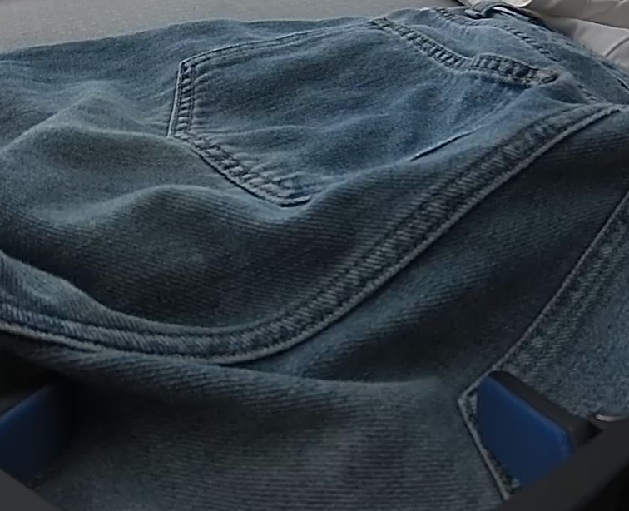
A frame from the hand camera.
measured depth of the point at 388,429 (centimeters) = 13.9
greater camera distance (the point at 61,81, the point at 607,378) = point at 61,81
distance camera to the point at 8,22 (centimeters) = 37.2
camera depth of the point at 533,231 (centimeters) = 17.1
